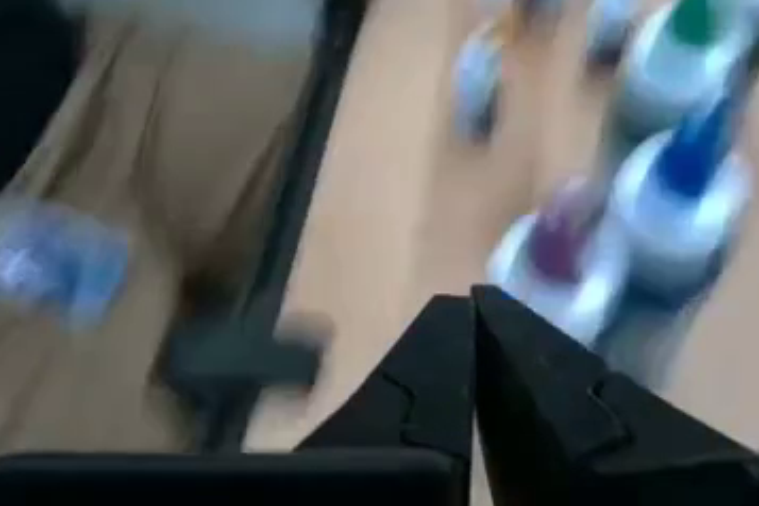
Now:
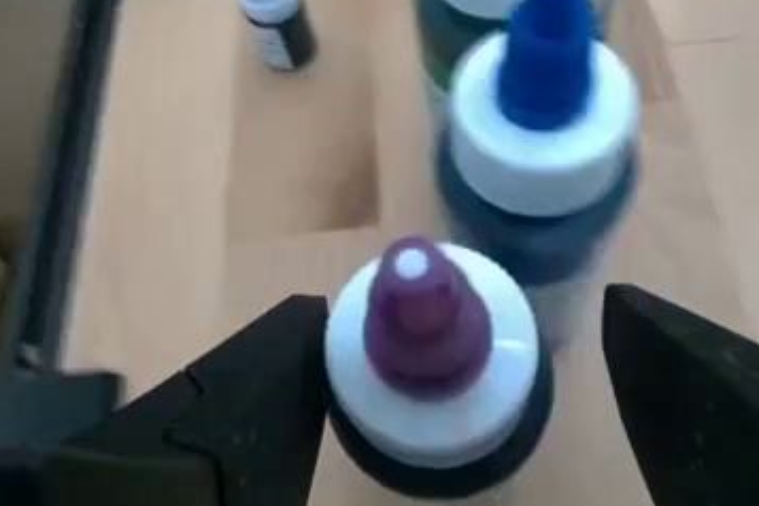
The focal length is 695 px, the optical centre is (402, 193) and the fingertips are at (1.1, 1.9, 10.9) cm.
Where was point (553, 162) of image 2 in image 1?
[682, 224]
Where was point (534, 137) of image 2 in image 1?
[672, 204]
